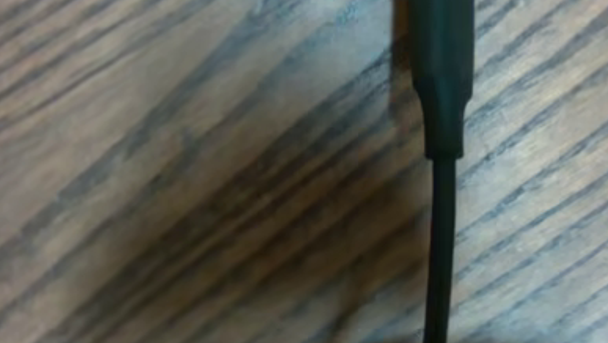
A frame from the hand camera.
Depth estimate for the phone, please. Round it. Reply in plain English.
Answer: I can't tell, because I don't see any phone.
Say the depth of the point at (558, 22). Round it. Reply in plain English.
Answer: It's 11cm away.
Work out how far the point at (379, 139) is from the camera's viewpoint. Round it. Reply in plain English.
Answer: The camera is 11cm from the point at (379, 139).
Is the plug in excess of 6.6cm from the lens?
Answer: yes
